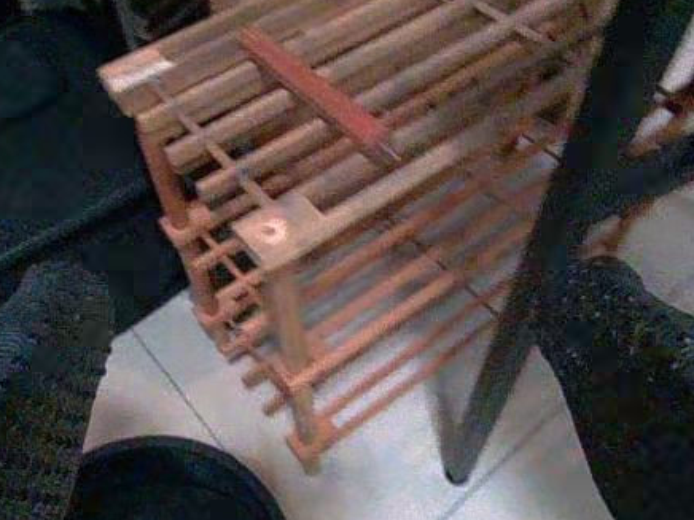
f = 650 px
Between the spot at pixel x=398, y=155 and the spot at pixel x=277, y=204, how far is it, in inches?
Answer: About 3.4in.
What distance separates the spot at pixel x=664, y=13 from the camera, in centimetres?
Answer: About 25.1cm.
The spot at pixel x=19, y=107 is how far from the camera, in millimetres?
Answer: The spot at pixel x=19, y=107 sits about 787mm away.
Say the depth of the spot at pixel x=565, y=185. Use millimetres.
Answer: It's roughly 344mm from the lens.
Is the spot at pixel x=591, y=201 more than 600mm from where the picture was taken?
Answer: Nope.
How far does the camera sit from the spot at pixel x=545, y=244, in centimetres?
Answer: The depth is 38.2cm.
